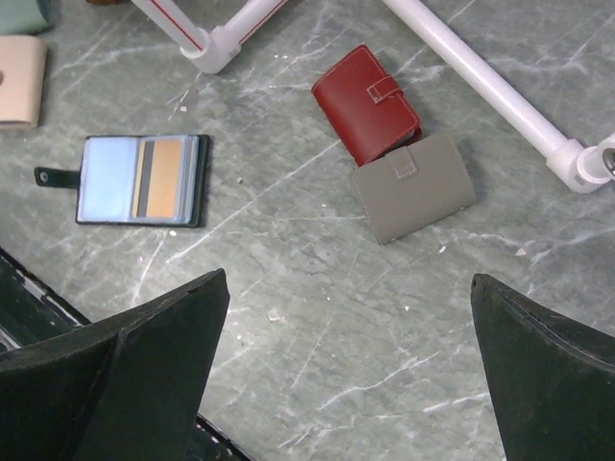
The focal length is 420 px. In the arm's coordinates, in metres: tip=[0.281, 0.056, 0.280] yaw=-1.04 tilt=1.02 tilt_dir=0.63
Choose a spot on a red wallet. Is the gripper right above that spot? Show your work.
Red wallet: at (374, 119)
Where the gripper would land: (402, 284)
Offset right in the image ≈ -0.023 m
Offset up in the image ≈ 0.160 m
Image right, in the arm's axes = (cos(yaw), sin(yaw)) = (cos(-1.04), sin(-1.04)) = (0.506, -0.862)
Image up, in the arm's axes = (-sin(yaw), cos(yaw)) = (0.862, 0.506)
Move = offset right × image right + offset up × image up = -0.023 × (0.506, -0.862) + 0.160 × (0.862, 0.506) = (0.126, 0.101) m
Target = tip + move = (0.281, 0.056) + (0.126, 0.101) = (0.407, 0.157) m
Distance to move = √(0.126² + 0.101²) = 0.161 m
Lined up (within 0.02 m)? 0.161 ≥ 0.02, so no
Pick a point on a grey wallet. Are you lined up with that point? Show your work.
Grey wallet: at (413, 186)
Where the gripper would land: (402, 284)
Offset right in the image ≈ 0.014 m
Offset up in the image ≈ 0.091 m
Image right, in the arm's axes = (cos(yaw), sin(yaw)) = (cos(-1.04), sin(-1.04)) = (0.506, -0.862)
Image up, in the arm's axes = (-sin(yaw), cos(yaw)) = (0.862, 0.506)
Move = offset right × image right + offset up × image up = 0.014 × (0.506, -0.862) + 0.091 × (0.862, 0.506) = (0.086, 0.034) m
Target = tip + move = (0.281, 0.056) + (0.086, 0.034) = (0.367, 0.090) m
Distance to move = √(0.086² + 0.034²) = 0.092 m
Lined up (within 0.02 m)? 0.092 ≥ 0.02, so no
